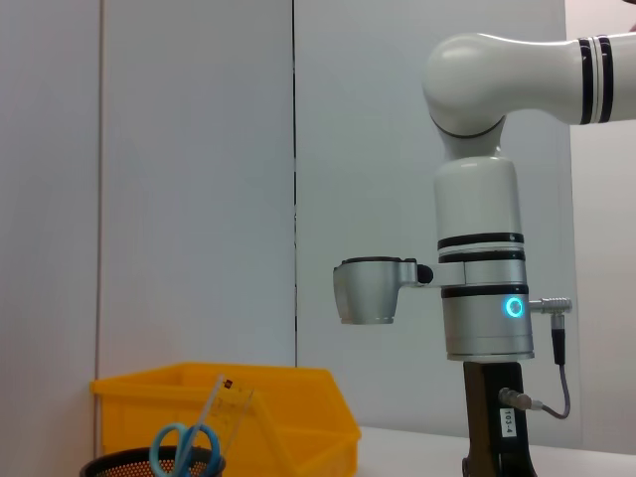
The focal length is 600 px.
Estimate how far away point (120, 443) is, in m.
0.560
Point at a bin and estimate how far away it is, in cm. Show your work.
Location: (289, 418)
Endpoints: (101, 416), (355, 423)
Size in pixels = √((355 - 101)² + (423 - 416)²) = 254 px
Actual size ≈ 24.0 cm
Depth = focal length · actual size / size in pixels = 600 · 24.0 / 254 = 56.7 cm
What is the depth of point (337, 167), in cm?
92.1
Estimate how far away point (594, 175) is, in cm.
178.9
